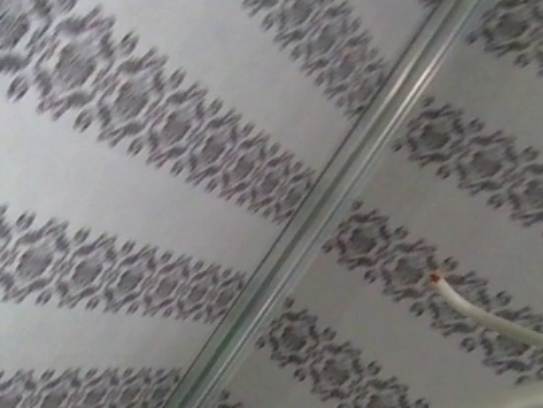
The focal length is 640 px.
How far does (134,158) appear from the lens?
1.522ft

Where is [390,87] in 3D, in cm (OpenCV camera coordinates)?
(12.5, -12.3, 70.9)

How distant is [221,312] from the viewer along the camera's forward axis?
714mm

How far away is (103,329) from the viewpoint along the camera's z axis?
1.806 ft

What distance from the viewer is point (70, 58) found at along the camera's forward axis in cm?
36.9

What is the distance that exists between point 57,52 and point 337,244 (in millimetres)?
436

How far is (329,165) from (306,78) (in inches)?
5.80

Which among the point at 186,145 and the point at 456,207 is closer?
the point at 186,145

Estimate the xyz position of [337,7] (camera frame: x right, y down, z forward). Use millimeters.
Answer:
(55, -169, 570)

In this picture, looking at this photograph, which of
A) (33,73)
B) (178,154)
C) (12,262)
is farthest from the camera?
(178,154)

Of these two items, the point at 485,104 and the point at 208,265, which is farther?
the point at 485,104

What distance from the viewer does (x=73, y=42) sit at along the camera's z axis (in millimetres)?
365

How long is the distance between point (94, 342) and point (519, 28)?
0.530m

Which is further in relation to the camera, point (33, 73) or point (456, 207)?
point (456, 207)

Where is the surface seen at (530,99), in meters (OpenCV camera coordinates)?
(0.256, -0.104, 0.679)

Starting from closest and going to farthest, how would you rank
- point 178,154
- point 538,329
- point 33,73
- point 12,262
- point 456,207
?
point 33,73 < point 12,262 < point 178,154 < point 538,329 < point 456,207

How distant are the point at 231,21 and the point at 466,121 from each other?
0.329 m

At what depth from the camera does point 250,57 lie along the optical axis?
1.676ft

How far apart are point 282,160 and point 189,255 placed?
0.437 ft

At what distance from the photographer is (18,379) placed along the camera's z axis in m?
0.490

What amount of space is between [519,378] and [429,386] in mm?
84

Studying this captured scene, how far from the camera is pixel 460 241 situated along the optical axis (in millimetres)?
678

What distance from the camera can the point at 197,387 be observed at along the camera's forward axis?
72.9cm
